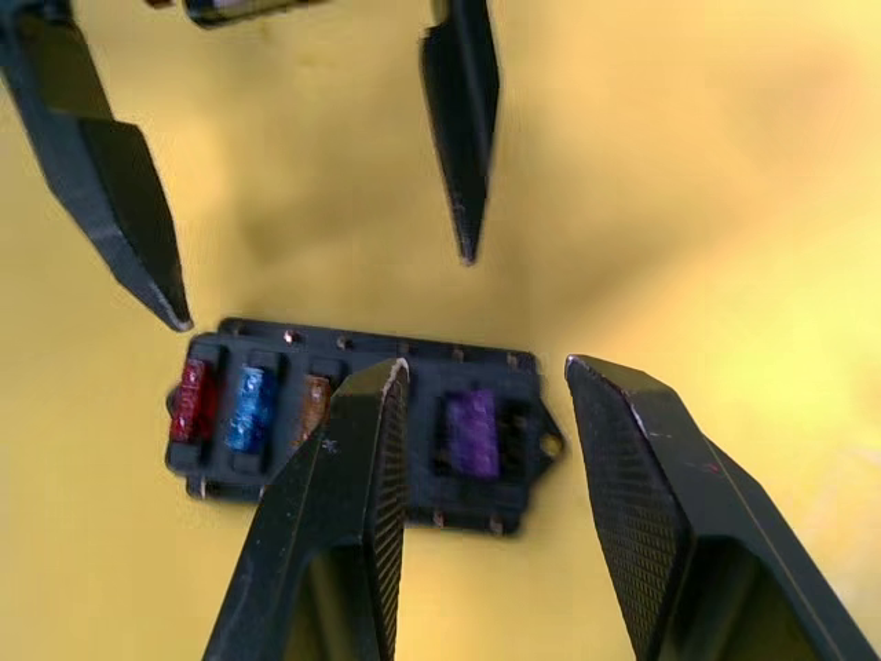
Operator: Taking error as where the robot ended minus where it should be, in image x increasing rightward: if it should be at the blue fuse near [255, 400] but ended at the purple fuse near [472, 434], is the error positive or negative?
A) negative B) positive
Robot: B
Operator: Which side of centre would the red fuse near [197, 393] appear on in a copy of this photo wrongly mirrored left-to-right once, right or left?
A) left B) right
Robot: B
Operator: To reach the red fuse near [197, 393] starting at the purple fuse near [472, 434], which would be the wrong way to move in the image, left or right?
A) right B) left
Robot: A
